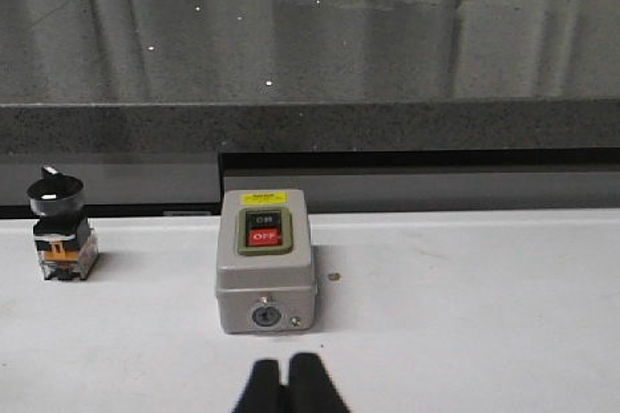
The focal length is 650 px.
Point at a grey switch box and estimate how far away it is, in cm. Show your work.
Position in the image: (264, 259)
Endpoints: (217, 262), (312, 259)
Apparent size = √((312 - 217)² + (262 - 259)²) = 95 px
Real size ≈ 5.5 cm
Depth = focal length × real size / apparent size = 650 × 5.5 / 95 = 37.6 cm
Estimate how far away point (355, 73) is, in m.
0.535
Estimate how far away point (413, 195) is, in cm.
52.8
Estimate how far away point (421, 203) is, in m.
0.531
